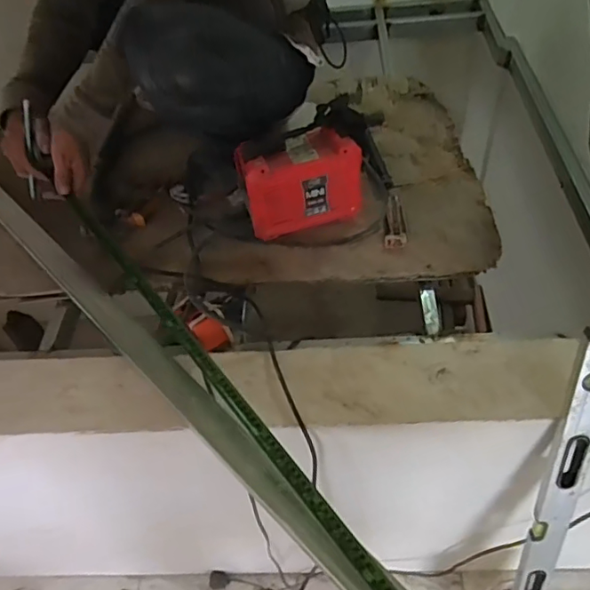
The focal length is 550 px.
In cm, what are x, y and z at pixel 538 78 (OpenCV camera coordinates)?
(58.6, -52.0, 132.0)

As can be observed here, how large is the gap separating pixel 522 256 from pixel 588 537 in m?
0.78

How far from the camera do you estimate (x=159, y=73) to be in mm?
806

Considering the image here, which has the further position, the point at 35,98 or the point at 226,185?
the point at 226,185

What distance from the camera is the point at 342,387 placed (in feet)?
2.67

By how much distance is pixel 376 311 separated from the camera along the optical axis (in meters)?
1.90

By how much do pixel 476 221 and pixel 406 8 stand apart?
103.6 centimetres

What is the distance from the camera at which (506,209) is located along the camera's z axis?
1.70 m

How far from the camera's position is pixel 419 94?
1329 millimetres

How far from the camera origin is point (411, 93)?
4.369 feet

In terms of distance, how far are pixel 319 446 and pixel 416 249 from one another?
39.3 cm

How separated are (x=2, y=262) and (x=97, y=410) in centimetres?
41.2

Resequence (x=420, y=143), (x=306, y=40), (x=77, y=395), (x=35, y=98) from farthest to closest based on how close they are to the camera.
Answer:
(x=420, y=143)
(x=306, y=40)
(x=35, y=98)
(x=77, y=395)

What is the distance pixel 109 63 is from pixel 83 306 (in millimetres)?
401

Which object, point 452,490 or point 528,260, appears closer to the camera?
point 452,490

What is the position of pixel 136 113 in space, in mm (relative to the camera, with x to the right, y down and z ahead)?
(-366, -420, 1269)

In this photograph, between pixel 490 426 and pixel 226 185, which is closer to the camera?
pixel 490 426

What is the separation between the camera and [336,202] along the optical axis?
3.336ft

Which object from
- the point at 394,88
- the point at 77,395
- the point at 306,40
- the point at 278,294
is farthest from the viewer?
the point at 278,294

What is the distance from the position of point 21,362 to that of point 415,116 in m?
0.96

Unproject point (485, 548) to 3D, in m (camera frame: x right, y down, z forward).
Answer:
(0.405, 0.539, 1.166)

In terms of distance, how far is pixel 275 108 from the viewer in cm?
107.5

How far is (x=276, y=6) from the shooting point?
0.97 meters
